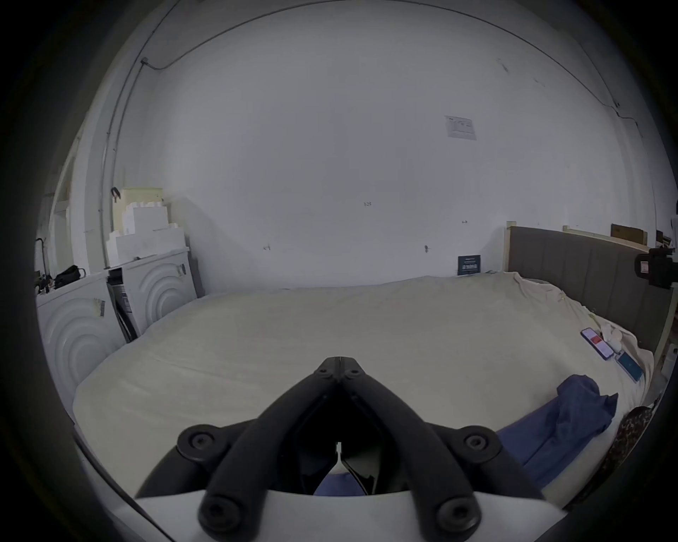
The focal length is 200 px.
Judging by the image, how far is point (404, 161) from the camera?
3.332ft

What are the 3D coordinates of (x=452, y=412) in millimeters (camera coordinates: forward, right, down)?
(287, 220, 277)

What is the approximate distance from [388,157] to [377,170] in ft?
0.372

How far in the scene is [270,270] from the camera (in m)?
1.245

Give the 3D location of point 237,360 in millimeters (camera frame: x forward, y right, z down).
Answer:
(505, -302, 264)

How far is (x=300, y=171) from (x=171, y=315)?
109.7cm

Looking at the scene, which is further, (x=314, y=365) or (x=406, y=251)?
(x=406, y=251)

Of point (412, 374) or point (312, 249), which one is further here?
point (312, 249)

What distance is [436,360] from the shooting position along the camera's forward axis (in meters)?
0.444

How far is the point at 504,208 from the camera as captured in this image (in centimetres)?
100.4

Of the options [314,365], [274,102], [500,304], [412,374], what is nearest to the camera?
[412,374]

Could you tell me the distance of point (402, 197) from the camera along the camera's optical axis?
1072mm

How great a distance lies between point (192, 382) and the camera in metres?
0.394

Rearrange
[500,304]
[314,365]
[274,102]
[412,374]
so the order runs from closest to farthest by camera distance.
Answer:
[412,374] < [314,365] < [500,304] < [274,102]

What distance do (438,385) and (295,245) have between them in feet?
3.427

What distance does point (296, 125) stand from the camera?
100.8 cm

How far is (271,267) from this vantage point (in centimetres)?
123.9

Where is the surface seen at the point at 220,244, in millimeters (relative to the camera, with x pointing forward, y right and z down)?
(1239, -837, -189)

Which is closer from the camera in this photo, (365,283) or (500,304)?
(500,304)

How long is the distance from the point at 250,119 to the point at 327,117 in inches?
21.14

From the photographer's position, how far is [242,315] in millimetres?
804

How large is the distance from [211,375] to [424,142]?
58.04 inches

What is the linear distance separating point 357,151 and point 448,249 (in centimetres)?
80.2
